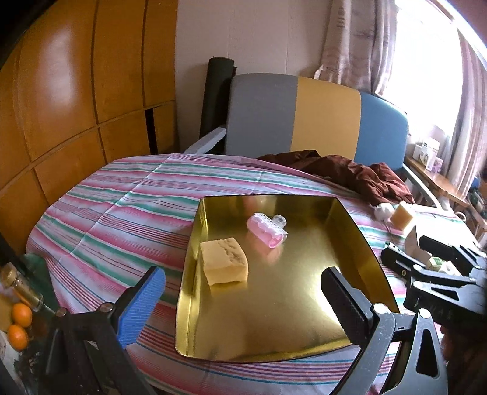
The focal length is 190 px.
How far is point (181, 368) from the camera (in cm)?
15.7
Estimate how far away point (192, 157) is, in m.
0.623
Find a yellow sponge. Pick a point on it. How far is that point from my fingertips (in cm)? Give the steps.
Where the fingertips would meet: pixel (242, 261), depth ≈ 13.1 cm
Yellow sponge: pixel (224, 265), depth ≈ 24.2 cm
Ahead = object depth - fingertip depth = 24.2 - 13.1 = 11.1 cm
Right of the fingertips ≈ -2.3 cm
Down from the fingertips ≈ 3.5 cm
Distance = sqrt(ahead^2 + right^2 + down^2) = sqrt(11.1^2 + (-2.3)^2 + 3.5^2) = 11.9 cm
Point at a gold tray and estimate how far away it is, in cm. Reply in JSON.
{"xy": [274, 343], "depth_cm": 19.0}
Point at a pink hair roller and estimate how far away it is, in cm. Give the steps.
Position in the image: (267, 230)
Edges: (253, 214), (285, 239)
Apparent size = sqrt((285 - 253)^2 + (239 - 214)^2) = 41 px
Real size ≈ 7.1 cm
Distance from the camera = focal length * real size / apparent size = 190 * 7.1 / 41 = 32.9 cm
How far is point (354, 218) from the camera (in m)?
0.387
